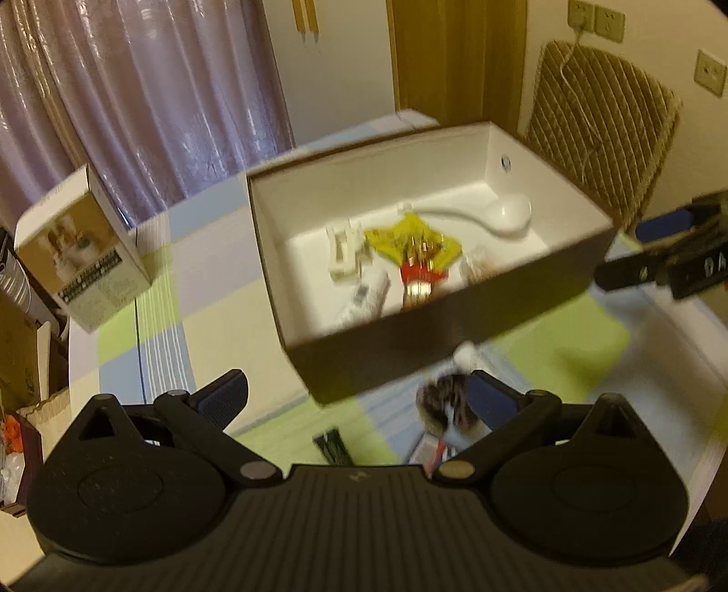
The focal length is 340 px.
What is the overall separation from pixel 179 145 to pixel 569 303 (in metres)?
1.470

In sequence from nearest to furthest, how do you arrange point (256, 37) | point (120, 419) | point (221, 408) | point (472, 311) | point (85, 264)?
point (120, 419)
point (221, 408)
point (472, 311)
point (85, 264)
point (256, 37)

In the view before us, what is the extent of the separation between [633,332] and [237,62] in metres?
1.484

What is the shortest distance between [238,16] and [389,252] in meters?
1.252

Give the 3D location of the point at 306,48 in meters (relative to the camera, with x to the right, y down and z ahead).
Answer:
(-0.163, -0.771, 0.872)

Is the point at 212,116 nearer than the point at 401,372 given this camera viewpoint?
No

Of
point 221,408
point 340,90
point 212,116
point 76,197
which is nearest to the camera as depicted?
point 221,408

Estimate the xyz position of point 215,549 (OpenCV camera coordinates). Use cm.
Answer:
(-2.2, 3.9, 3.7)

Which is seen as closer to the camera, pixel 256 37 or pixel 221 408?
pixel 221 408

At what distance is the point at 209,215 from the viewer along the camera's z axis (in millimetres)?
523

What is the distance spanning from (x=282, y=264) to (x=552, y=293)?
0.322 metres

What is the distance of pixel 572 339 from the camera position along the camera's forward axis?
1.032 feet

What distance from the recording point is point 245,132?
4.355 feet

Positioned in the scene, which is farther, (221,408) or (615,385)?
(615,385)

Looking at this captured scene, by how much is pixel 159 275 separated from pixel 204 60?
42.68 inches

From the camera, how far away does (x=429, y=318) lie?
0.247 metres

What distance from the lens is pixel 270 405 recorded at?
0.314 meters

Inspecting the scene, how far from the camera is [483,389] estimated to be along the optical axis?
0.117 metres

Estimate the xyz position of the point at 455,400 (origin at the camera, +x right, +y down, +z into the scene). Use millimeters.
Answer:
(82, 92, 267)

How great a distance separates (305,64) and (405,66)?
1.620 feet

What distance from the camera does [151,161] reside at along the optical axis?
1160mm

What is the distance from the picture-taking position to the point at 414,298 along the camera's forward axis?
0.343m

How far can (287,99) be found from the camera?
4.017 ft
